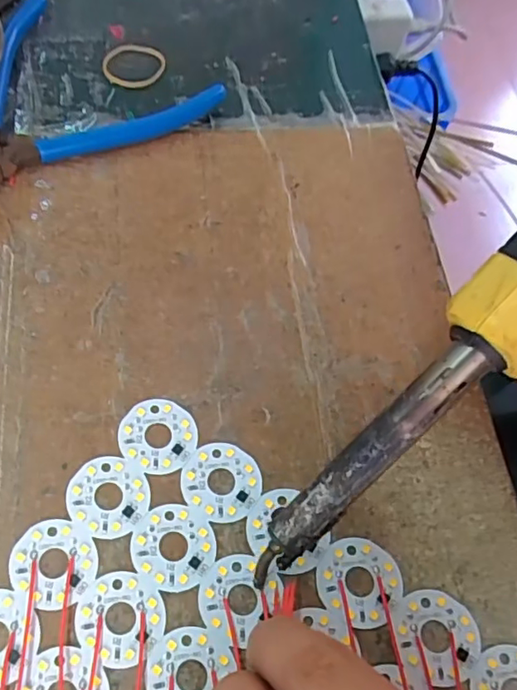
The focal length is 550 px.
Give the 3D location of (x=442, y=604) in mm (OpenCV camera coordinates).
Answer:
(64, 95, 200)

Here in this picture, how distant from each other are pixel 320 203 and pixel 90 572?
204mm

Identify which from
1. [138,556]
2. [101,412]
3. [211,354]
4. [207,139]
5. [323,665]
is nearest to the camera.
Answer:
[323,665]

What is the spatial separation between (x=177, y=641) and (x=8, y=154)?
22.8cm

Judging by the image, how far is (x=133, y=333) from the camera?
0.767ft

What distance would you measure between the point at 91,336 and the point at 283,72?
7.90 inches

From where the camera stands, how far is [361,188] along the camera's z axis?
299 millimetres

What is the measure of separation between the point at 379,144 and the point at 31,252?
18.9 cm

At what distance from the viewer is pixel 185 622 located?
0.591ft

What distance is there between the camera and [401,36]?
478 mm

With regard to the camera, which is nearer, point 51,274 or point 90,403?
point 90,403

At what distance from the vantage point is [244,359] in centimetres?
23.7

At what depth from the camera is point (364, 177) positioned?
30.4cm

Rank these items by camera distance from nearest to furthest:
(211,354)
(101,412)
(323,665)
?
(323,665) < (101,412) < (211,354)

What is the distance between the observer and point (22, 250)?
243 millimetres

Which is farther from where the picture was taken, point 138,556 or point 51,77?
point 51,77

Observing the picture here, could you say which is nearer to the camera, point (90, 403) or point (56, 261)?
point (90, 403)

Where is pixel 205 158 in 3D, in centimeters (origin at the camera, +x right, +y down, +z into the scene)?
(-3.1, -9.2, 29.1)

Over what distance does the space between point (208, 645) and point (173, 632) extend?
0.043ft

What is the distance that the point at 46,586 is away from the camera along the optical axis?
176 mm

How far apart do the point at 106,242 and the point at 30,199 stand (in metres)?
0.045

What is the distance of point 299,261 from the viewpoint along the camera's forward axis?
0.269 metres

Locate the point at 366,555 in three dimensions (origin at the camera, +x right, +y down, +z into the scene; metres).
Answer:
(0.038, 0.079, 0.204)
